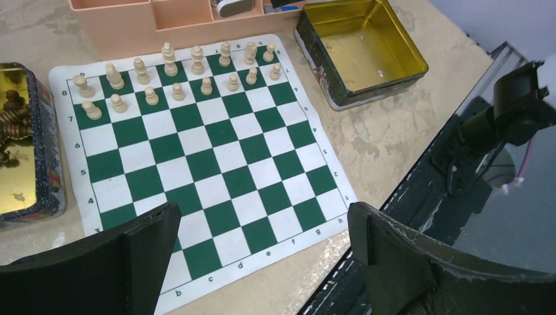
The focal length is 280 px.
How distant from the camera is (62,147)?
1.100ft

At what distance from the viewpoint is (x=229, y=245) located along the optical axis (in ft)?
1.129

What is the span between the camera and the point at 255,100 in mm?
422

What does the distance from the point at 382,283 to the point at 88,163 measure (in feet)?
1.178

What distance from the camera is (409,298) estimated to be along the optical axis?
0.277ft

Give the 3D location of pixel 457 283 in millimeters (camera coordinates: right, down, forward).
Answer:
(39, 27, 62)

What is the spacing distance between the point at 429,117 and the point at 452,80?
0.117 metres

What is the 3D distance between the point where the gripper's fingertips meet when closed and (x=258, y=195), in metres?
0.228

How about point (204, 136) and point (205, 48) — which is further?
point (205, 48)

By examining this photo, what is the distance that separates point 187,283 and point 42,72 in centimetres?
32.9

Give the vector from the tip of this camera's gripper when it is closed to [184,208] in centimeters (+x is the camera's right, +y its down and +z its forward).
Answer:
(-11.2, 3.4, 19.8)

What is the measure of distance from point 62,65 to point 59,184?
165 mm

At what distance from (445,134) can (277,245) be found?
354mm

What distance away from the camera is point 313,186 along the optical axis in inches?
15.63

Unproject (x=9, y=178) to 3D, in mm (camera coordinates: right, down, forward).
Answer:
(-305, 20, 312)

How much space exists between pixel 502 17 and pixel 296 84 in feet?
1.612

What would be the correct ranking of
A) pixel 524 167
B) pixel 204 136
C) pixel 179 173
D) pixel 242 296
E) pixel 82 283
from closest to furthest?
1. pixel 82 283
2. pixel 242 296
3. pixel 179 173
4. pixel 204 136
5. pixel 524 167

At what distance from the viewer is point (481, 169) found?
0.470 metres

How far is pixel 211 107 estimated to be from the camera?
0.401m

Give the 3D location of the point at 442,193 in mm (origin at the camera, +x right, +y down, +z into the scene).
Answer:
(251, 53, 438)

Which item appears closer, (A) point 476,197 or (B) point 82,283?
(B) point 82,283

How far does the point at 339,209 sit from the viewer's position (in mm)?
395

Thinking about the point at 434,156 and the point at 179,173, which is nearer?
the point at 179,173

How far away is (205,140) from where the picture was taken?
1.252 feet

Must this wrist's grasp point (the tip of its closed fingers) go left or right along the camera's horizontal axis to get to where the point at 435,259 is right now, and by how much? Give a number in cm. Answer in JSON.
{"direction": "right", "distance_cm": 4.9}

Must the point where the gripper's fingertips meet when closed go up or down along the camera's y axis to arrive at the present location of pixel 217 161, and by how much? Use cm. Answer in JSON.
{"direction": "up", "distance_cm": 2.3}

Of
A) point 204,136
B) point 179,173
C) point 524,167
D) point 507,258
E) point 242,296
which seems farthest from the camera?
point 524,167
